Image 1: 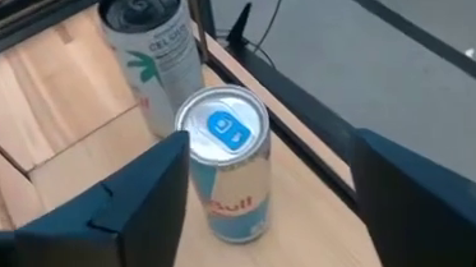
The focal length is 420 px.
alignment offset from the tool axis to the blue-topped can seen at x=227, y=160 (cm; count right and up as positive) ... -1.5, -6.3
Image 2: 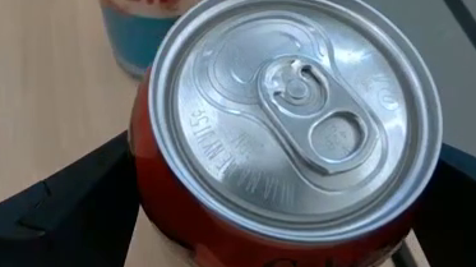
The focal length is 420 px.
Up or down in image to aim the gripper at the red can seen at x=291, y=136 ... up
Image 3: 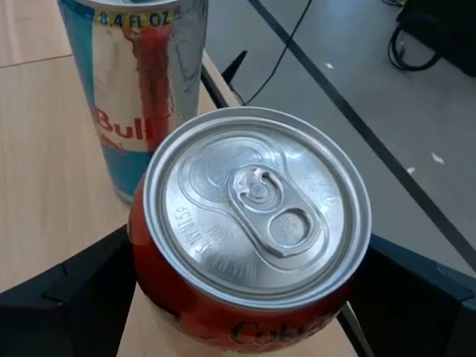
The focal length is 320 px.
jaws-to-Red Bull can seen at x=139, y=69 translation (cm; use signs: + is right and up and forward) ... -3.6, 5.3, 2.4
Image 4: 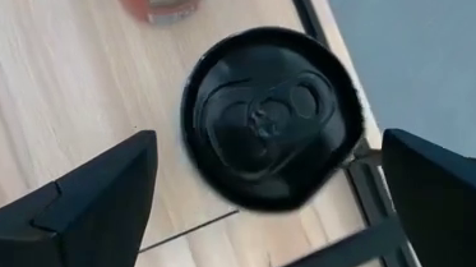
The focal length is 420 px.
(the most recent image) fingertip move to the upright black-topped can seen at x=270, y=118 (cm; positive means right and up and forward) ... 0.0, 0.1, 1.4
